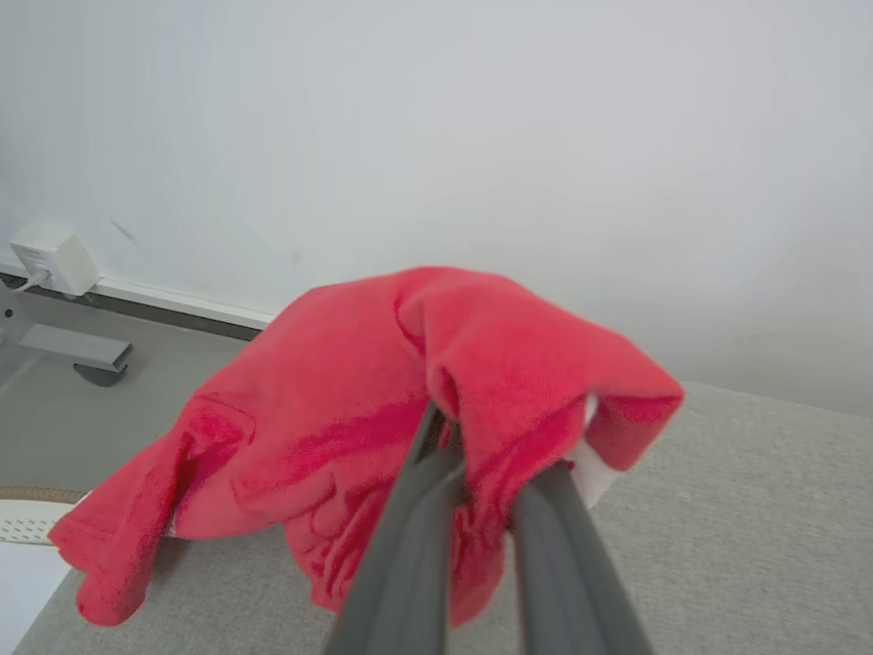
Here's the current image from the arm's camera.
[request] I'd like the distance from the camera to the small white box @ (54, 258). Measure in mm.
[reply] 724 mm
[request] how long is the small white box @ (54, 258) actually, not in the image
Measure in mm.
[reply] 119 mm
